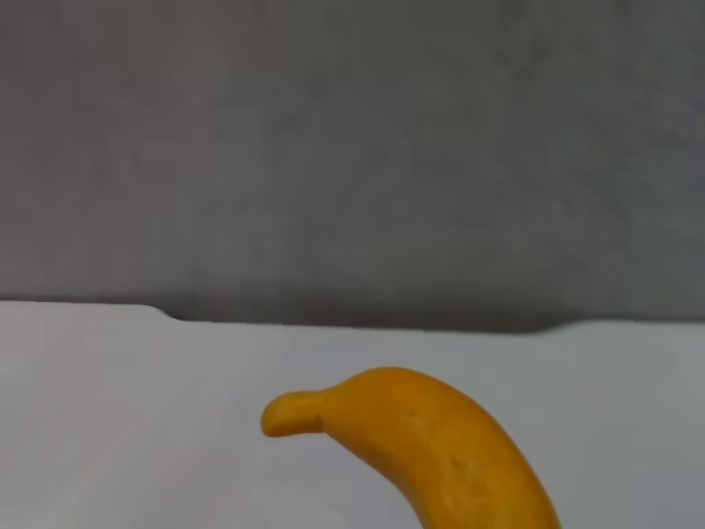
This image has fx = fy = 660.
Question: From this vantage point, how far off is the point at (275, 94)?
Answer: Approximately 496 mm

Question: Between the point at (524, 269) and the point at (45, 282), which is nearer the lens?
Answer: The point at (524, 269)

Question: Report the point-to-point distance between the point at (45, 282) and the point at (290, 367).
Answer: Approximately 291 mm

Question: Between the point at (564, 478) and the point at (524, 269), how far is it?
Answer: Approximately 159 mm

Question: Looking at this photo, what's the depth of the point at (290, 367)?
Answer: Approximately 542 mm

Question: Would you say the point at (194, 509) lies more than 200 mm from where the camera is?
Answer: Yes

